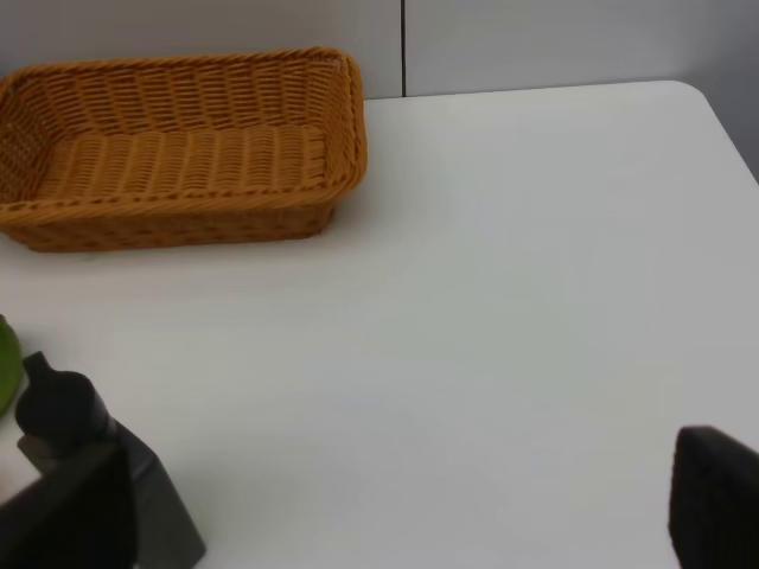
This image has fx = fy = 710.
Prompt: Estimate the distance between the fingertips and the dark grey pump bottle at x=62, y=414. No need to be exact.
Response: About 8 inches from the dark grey pump bottle at x=62, y=414.

